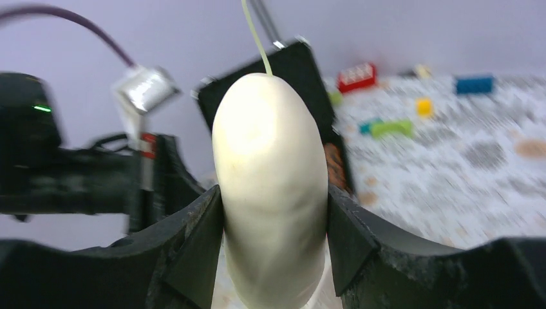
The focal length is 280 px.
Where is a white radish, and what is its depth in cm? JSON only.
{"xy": [270, 159], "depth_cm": 10.5}
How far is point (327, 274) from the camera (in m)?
0.339
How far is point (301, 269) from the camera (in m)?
0.125
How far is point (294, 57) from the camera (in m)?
0.593
